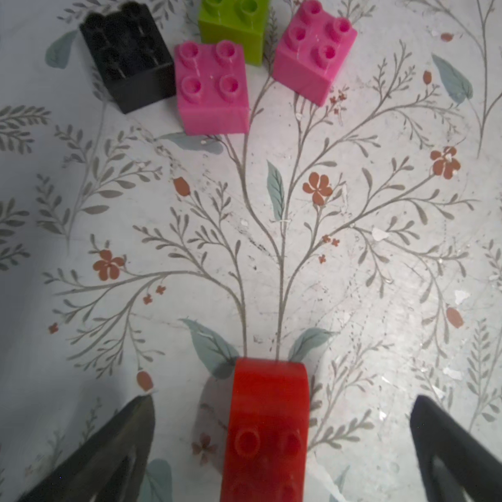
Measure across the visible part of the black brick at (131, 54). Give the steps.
Actual size ≈ 3.1 cm
Endpoints: (97, 70), (163, 40)
Apparent size = sqrt((163 - 97)^2 + (70 - 40)^2) = 72 px
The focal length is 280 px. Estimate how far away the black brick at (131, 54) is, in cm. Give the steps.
Distance from the camera = focal length * actual size / apparent size = 280 * 3.1 / 72 = 12.1 cm
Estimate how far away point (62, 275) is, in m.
0.13
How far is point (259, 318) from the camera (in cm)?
13.4
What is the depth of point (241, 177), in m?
0.14
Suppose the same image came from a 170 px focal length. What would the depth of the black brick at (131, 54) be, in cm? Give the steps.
Distance from the camera = focal length * actual size / apparent size = 170 * 3.1 / 72 = 7.3 cm
